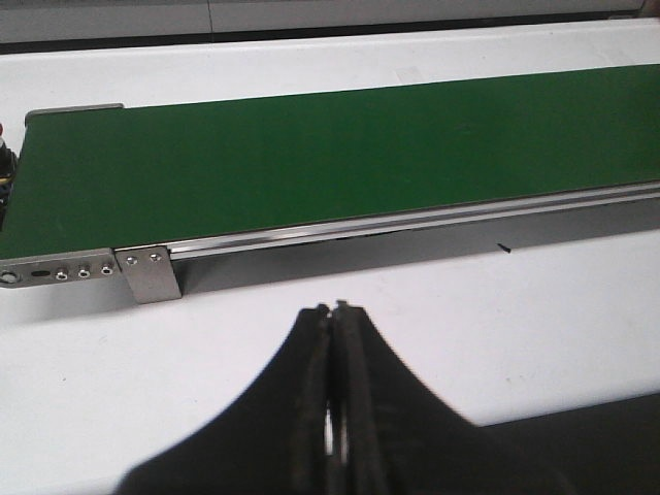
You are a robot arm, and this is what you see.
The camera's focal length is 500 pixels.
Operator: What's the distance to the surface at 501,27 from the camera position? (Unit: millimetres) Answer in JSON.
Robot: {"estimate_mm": 679}
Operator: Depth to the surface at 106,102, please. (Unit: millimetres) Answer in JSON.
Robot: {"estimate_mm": 543}
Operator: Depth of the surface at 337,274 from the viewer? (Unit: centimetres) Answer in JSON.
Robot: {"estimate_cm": 42.3}
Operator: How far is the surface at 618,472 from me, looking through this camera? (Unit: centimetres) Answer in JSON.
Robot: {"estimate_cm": 33.8}
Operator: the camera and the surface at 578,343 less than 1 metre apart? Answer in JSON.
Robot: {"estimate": true}
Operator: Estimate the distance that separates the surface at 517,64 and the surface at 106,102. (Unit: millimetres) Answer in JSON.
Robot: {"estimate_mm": 481}
